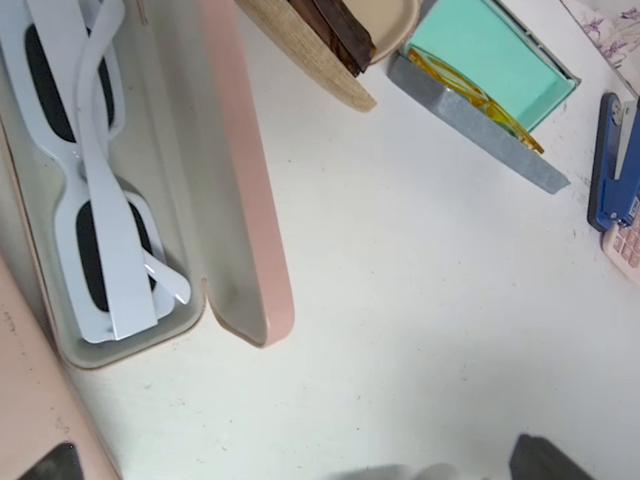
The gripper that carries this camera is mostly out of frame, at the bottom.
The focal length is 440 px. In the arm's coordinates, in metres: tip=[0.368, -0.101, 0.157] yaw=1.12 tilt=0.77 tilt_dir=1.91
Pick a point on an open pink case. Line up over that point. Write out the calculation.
Open pink case: at (227, 130)
Where the gripper would land: (140, 337)
Error right in the image ≈ 0.014 m
Error up in the image ≈ 0.083 m
Image right, in the arm's axes = (cos(yaw), sin(yaw)) = (cos(1.12), sin(1.12)) = (0.436, 0.900)
Image up, in the arm's axes = (-sin(yaw), cos(yaw)) = (-0.900, 0.436)
Move = error right × image right + error up × image up = 0.014 × (0.436, 0.900) + 0.083 × (-0.900, 0.436) = (-0.069, 0.049) m
Goal = tip + move = (0.368, -0.101) + (-0.069, 0.049) = (0.299, -0.052) m
Length of the move = √((-0.069)² + 0.049²) = 0.085 m
Lined up to begin with (within 0.02 m)? 0.085 ≥ 0.02, so no
